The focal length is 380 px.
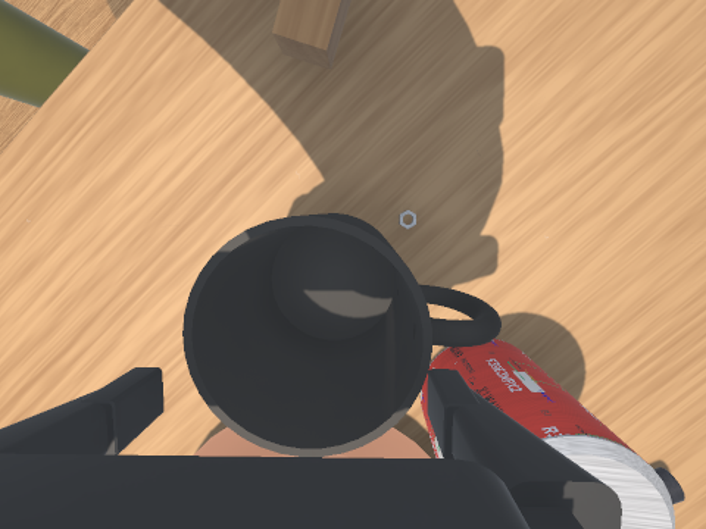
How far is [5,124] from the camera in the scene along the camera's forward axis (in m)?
1.02

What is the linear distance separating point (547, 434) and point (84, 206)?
0.877ft

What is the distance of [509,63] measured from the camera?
212mm

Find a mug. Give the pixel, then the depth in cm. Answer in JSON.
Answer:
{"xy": [318, 334], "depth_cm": 23.3}

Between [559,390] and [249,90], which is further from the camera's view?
[249,90]

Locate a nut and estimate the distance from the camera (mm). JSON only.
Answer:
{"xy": [409, 225], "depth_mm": 221}

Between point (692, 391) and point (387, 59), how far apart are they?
0.27 meters

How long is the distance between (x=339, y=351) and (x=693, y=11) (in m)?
0.27

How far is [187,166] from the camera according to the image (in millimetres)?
225

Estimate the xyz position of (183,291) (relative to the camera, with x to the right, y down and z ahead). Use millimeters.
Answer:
(-105, 17, 236)

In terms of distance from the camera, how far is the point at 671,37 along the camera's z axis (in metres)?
0.21

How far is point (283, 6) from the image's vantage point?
0.613 ft

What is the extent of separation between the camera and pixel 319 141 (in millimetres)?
221

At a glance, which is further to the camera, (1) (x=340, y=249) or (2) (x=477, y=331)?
(1) (x=340, y=249)

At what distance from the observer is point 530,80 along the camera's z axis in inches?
8.40

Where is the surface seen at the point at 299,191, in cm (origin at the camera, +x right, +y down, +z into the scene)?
(-3.2, -4.3, 22.6)

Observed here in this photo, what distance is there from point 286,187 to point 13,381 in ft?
0.72

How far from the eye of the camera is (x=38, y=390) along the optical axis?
248 mm
